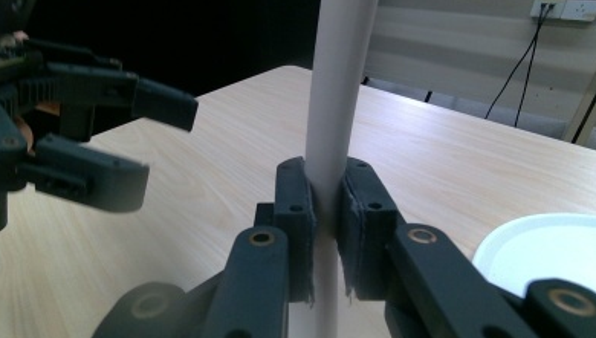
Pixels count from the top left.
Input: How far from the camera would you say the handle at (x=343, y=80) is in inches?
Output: 2.9 inches
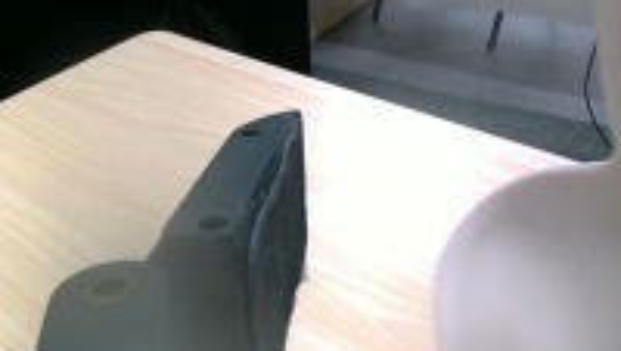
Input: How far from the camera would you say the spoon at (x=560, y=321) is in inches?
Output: 6.5 inches
